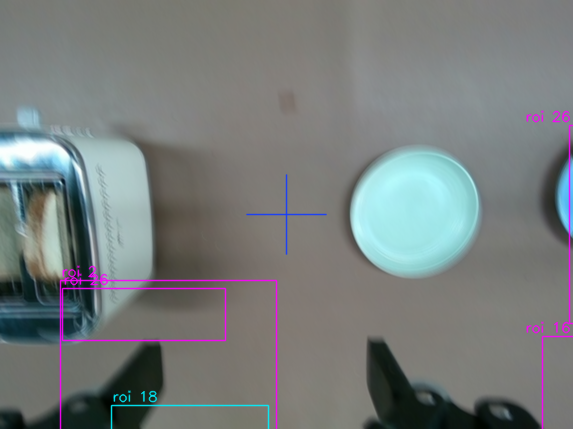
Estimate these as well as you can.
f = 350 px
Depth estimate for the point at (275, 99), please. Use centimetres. About 52.6 centimeters
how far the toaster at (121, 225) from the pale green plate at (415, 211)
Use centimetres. About 42.8 centimeters
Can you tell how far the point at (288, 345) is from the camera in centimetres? About 60.3 centimeters
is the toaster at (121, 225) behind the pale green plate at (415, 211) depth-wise No
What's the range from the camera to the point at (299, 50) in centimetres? About 51.3 centimeters
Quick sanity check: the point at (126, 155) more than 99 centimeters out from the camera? No
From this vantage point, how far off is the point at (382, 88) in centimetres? About 52.2 centimeters
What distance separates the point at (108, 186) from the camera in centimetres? About 41.7 centimeters
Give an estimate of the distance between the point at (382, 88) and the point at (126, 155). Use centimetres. About 38.4 centimeters
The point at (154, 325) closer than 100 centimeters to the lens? Yes
